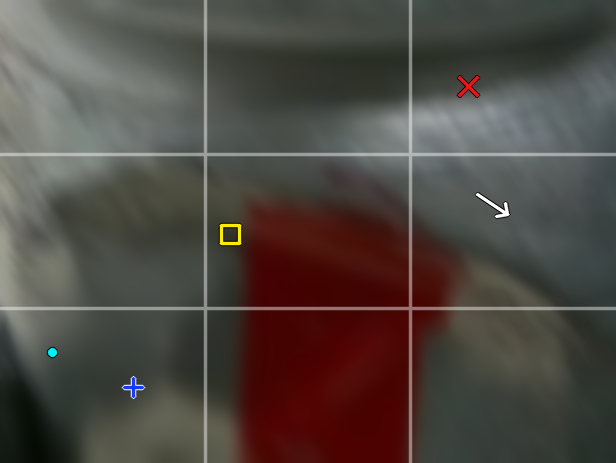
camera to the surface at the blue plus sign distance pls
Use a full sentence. Along the camera's viewing axis, the surface at the blue plus sign is 5.8 cm out.
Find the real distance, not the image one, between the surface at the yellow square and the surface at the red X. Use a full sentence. Going straight from the surface at the yellow square to the surface at the red X covers 1.8 cm.
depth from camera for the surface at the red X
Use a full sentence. In this image, the depth of the surface at the red X is roughly 5.4 cm.
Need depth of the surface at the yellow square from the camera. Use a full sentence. The depth of the surface at the yellow square is 5.3 cm.
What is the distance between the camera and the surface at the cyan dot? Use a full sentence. The camera depth at the surface at the cyan dot is 5.9 cm.
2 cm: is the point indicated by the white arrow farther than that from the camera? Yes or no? yes
